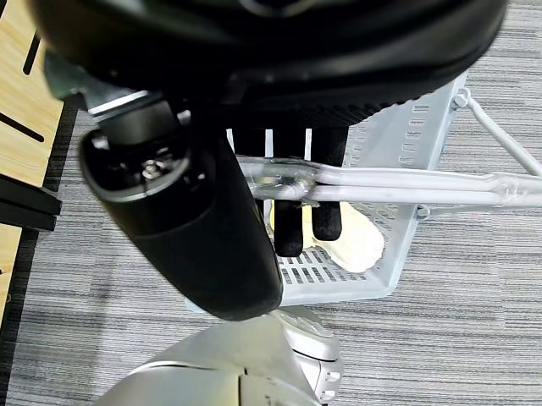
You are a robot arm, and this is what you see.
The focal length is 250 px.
the point at column 412, row 272 depth: 59.7 centimetres.
depth reading for the point at column 433, row 302: 58.0 centimetres.
nearer of the point at column 271, row 254 and the point at column 55, row 178: The point at column 271, row 254.
Euclidean the point at column 412, row 272–the point at column 260, row 314: 61.3 centimetres.
the point at column 55, row 178 / the point at column 511, row 364 distance: 118.0 centimetres.
farther from viewpoint the point at column 511, row 364 vs the point at column 260, row 314: The point at column 511, row 364.
